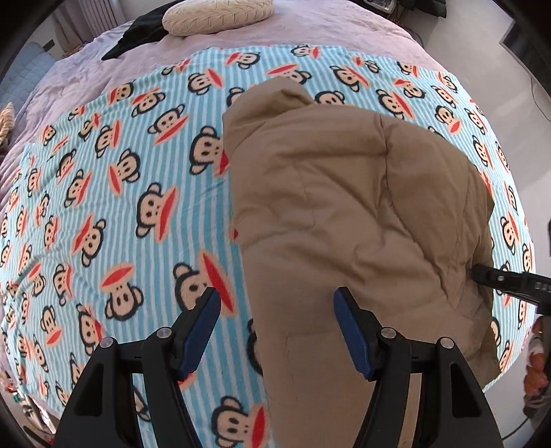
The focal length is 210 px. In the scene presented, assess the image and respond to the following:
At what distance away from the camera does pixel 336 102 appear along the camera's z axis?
30.5 centimetres

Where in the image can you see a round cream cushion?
(216,17)

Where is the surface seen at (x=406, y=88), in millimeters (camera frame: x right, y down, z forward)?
(289, -330, 326)

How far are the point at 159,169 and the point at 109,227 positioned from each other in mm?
119

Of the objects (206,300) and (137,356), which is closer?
(137,356)

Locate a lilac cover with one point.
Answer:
(310, 31)

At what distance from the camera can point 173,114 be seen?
0.29m

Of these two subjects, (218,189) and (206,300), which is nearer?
(206,300)

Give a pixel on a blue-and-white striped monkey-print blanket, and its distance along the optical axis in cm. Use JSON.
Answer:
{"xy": [114, 192], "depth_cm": 26.1}

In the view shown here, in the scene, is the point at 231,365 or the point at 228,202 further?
the point at 228,202

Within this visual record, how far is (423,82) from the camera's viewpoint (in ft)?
1.10

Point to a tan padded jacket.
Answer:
(348, 214)

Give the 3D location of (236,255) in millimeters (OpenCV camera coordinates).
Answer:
(-46, 23, 236)

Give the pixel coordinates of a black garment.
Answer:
(137,34)

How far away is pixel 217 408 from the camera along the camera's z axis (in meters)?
0.18

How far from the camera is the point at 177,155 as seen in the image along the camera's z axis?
0.27 meters

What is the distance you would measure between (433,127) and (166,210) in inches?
19.67

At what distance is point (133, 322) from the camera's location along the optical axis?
208mm

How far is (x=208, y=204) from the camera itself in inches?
9.94

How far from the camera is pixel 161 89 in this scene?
30.6 cm

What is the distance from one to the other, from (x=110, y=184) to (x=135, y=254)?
14.4cm

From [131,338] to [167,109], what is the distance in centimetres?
37.3
